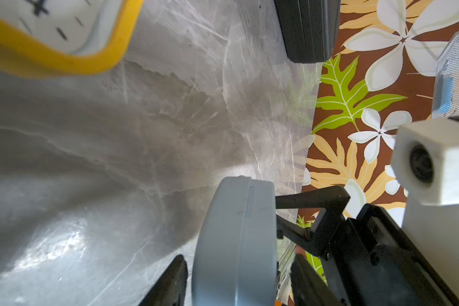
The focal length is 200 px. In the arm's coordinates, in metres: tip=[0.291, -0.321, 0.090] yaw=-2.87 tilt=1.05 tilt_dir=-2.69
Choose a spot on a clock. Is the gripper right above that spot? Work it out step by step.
Clock: at (36, 30)
Where the gripper would land: (140, 219)
Gap right in the picture ≈ -0.038 m
Gap up in the picture ≈ 0.094 m
Picture right, in the arm's axes = (cos(yaw), sin(yaw)) = (cos(-2.87), sin(-2.87)) = (-0.963, -0.268)
Picture up, in the arm's axes = (-sin(yaw), cos(yaw)) = (0.268, -0.963)
Move = gap right · picture right + gap up · picture up = -0.038 · (-0.963, -0.268) + 0.094 · (0.268, -0.963) = (0.062, -0.080) m
Target = tip + move = (0.291, -0.321) + (0.062, -0.080) = (0.353, -0.401) m
Distance to move = √(0.062² + (-0.080)²) = 0.101 m
Lined up (within 0.02 m)? 0.101 ≥ 0.02, so no
